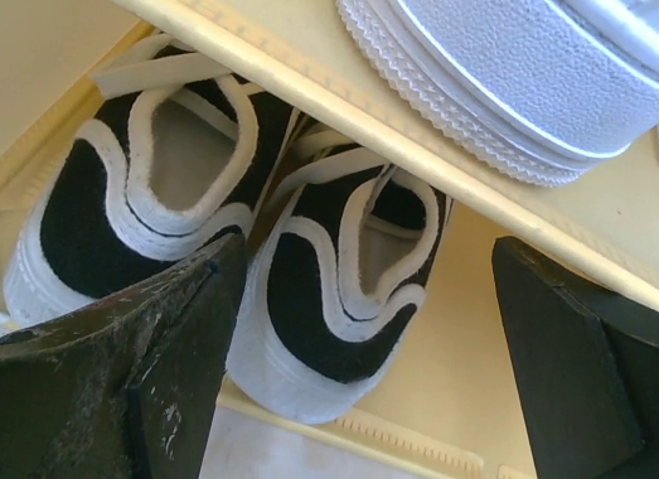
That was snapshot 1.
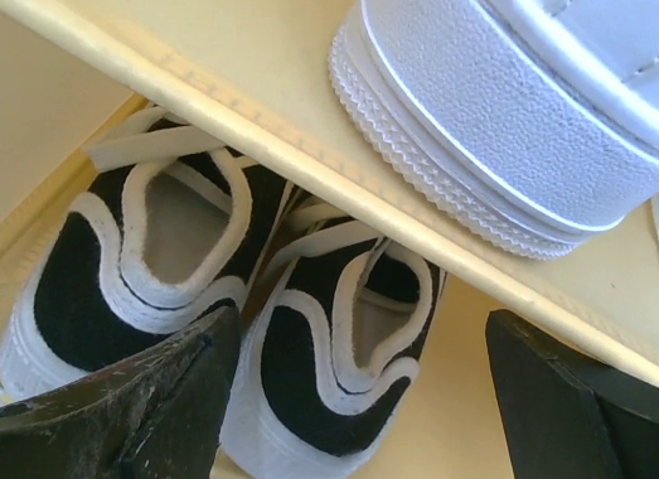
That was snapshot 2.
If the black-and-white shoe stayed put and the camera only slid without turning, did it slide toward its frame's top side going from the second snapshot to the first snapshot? no
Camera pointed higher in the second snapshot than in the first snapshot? yes
